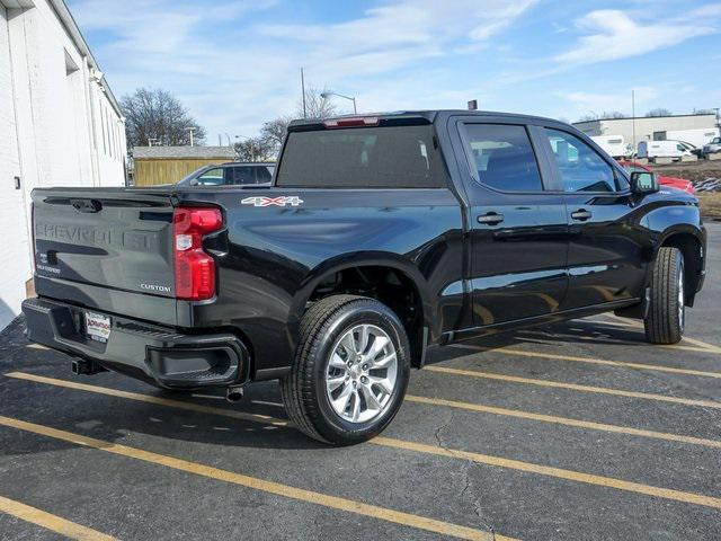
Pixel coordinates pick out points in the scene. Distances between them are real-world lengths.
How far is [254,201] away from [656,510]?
239 centimetres

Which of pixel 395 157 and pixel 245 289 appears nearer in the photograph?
pixel 245 289

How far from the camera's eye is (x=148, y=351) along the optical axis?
349 cm

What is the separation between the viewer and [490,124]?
4.97 metres

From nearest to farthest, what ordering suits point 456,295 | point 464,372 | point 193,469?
point 193,469, point 456,295, point 464,372

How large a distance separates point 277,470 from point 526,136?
297 cm

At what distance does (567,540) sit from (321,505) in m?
1.10

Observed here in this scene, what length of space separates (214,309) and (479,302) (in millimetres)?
1956

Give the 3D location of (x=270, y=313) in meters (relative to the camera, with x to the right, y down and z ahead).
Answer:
(-0.46, 0.22, 3.63)

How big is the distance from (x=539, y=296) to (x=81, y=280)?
121 inches

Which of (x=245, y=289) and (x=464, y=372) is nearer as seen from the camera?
(x=245, y=289)

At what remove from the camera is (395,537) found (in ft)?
9.95

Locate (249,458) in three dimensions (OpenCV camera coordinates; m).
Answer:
(-0.61, 1.03, 3.91)

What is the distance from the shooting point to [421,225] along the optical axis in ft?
14.0

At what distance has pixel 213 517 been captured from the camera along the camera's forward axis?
3215 millimetres

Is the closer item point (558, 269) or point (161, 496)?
point (161, 496)

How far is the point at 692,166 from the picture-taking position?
52594 mm

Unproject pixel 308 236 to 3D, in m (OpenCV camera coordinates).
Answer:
(-0.28, -0.18, 3.75)

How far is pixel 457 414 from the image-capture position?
461 centimetres

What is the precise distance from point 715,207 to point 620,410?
21790 mm

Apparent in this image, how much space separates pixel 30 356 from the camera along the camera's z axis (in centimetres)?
628

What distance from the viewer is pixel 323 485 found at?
355 centimetres

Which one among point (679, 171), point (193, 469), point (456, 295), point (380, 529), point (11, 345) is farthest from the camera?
point (679, 171)
